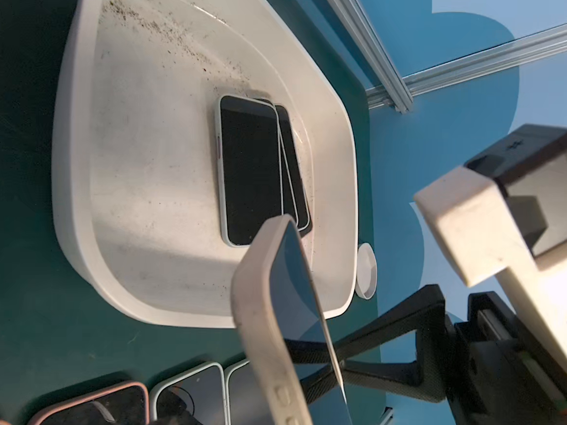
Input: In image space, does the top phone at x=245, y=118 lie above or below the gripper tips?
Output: above
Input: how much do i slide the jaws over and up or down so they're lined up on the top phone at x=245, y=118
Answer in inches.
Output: 3.4 left; 1.3 up
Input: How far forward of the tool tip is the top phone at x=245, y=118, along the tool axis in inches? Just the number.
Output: 12.3
